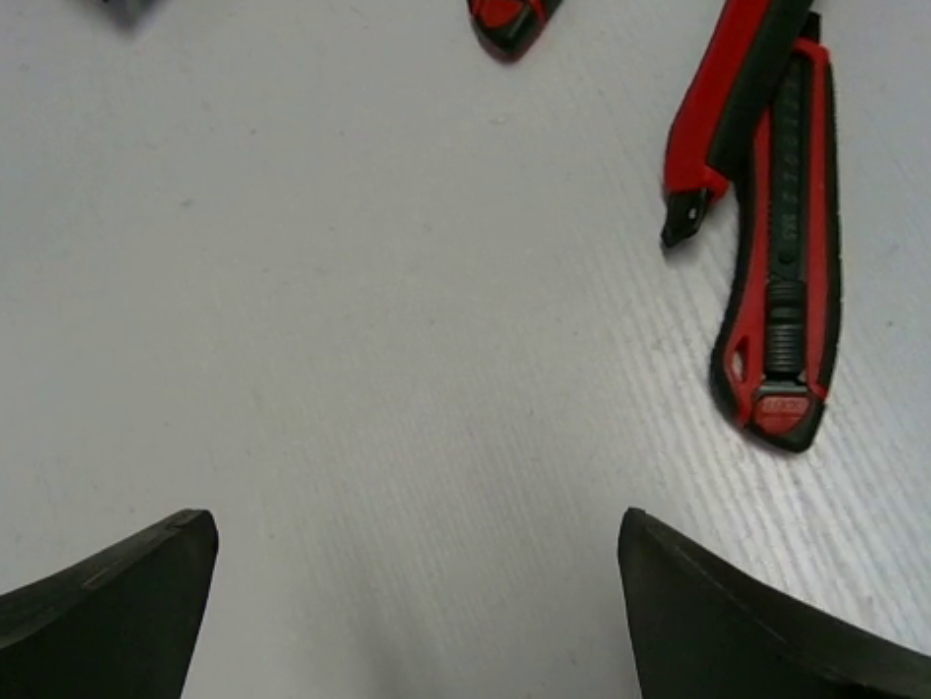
Is the cutter located at (504,2) less than 180 millimeters from the gripper's fingertips? (Y/N)
Answer: N
Would the red knife located at (784,278) remain out ahead of the end effector after it moves 90 millimeters forward? (Y/N)
Answer: Y
Is the red handle located at (723,101) within 51 millimeters of the gripper's line of approach? (Y/N)
Answer: N
